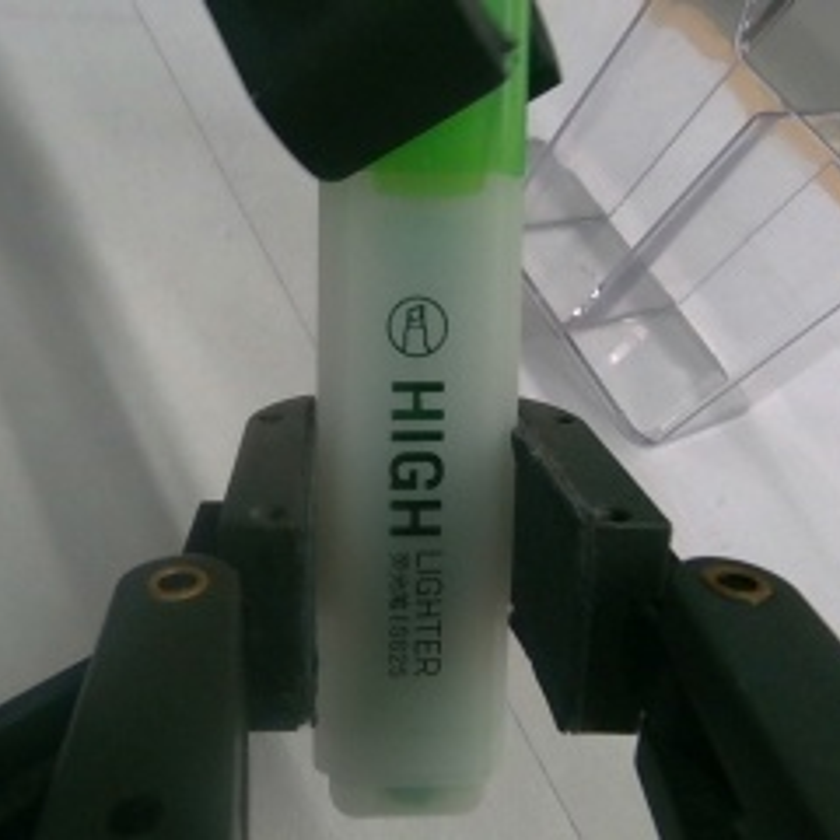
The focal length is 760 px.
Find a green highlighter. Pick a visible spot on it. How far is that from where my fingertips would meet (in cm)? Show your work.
Where the fingertips would meet: at (401, 463), depth: about 11.2 cm
Green highlighter: at (421, 218), depth: about 7.6 cm
Ahead = object depth - fingertip depth = 7.6 - 11.2 = -3.6 cm
Right of the fingertips: about -0.1 cm
Down from the fingertips: about -2.7 cm
Total distance = sqrt(ahead^2 + right^2 + down^2) = sqrt((-3.6)^2 + (-0.1)^2 + (-2.7)^2) = 4.5 cm
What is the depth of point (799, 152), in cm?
16.2
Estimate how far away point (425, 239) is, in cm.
7.7
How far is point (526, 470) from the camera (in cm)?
8.2
